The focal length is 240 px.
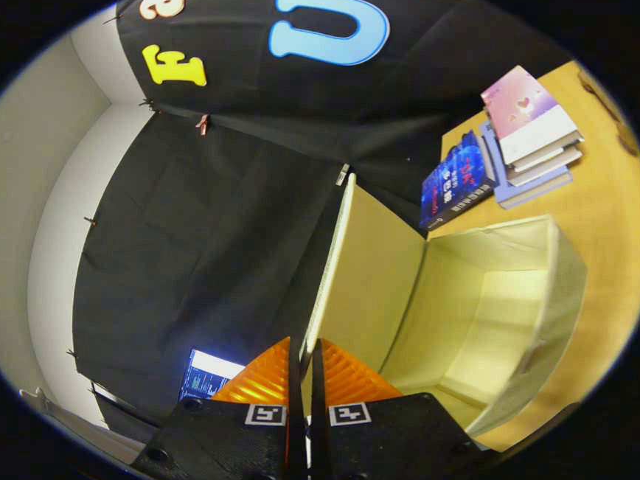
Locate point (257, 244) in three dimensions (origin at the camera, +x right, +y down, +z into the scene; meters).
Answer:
(-0.253, 0.020, 0.962)

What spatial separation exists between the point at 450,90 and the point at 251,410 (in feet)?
2.55

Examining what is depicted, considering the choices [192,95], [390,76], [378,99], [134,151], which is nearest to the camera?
[390,76]

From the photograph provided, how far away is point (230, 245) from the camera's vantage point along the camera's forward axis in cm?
93.7

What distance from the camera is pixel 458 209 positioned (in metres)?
0.46

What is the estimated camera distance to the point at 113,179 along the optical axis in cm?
94.7

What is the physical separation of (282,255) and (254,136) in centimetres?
65.6

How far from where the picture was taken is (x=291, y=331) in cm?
93.8

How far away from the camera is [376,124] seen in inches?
30.40

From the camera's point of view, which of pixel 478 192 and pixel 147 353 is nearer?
pixel 478 192

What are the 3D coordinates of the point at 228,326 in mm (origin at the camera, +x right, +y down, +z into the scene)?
(-380, 417, 908)

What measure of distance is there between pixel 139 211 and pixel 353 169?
3.418 feet

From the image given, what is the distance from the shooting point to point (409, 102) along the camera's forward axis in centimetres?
58.9

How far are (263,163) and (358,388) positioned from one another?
1.07 metres

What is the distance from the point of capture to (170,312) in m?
0.88

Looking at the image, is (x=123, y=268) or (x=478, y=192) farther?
(x=123, y=268)

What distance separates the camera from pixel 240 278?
3.060 feet

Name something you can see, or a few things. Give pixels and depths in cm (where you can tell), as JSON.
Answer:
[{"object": "lid", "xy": [338, 262]}, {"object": "dark book", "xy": [456, 181], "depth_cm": 45.2}, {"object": "black cloth wall", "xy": [198, 225], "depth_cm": 95.3}, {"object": "box", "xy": [556, 292]}, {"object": "lit screen", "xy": [209, 373], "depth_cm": 70.7}]
